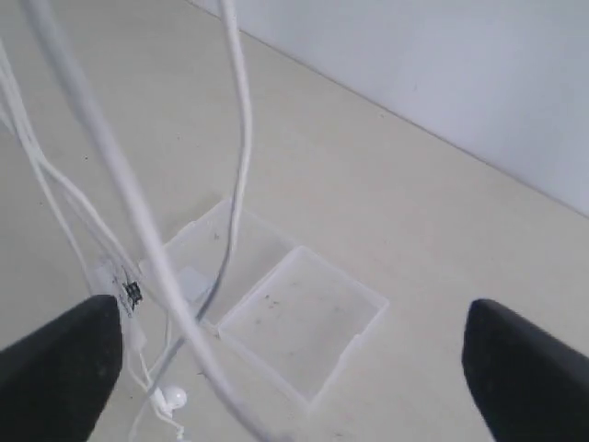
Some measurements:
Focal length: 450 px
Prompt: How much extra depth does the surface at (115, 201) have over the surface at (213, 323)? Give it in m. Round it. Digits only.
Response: 0.09

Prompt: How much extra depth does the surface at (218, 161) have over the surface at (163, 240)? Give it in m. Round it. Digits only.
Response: 0.08

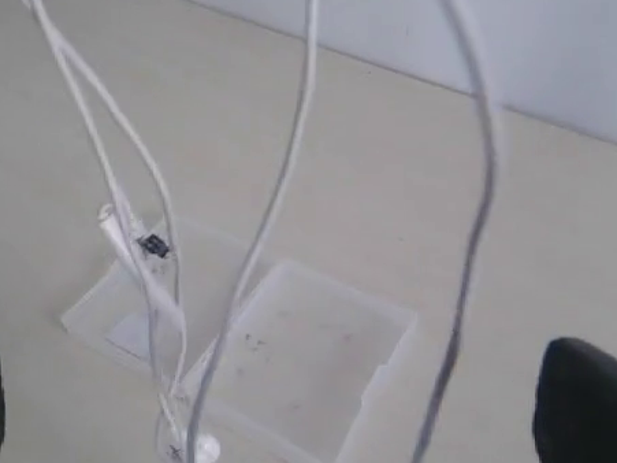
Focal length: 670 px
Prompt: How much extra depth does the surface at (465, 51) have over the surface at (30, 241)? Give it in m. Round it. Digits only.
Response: 0.09

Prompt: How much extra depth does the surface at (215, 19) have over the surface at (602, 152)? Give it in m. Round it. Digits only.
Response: 0.16

